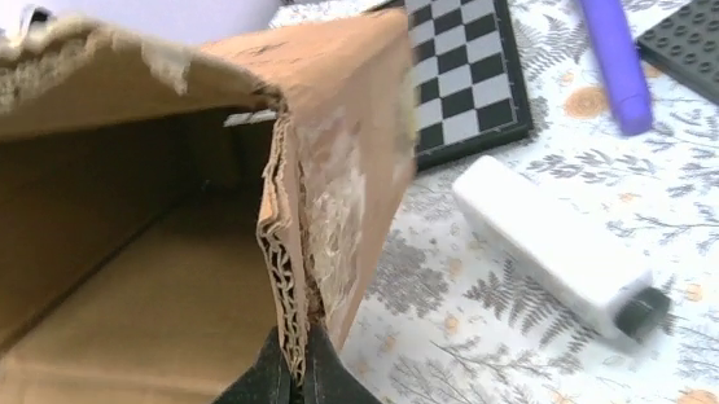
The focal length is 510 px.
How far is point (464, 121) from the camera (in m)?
0.529
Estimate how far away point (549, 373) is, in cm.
39.2
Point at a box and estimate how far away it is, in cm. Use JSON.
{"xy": [118, 202], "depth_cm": 31.5}
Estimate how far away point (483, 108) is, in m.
0.521
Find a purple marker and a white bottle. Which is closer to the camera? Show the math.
Purple marker: at (619, 66), depth ≈ 44.6 cm
White bottle: at (599, 277), depth ≈ 33.6 cm
Depths: 33.6 < 44.6
Closer: white bottle
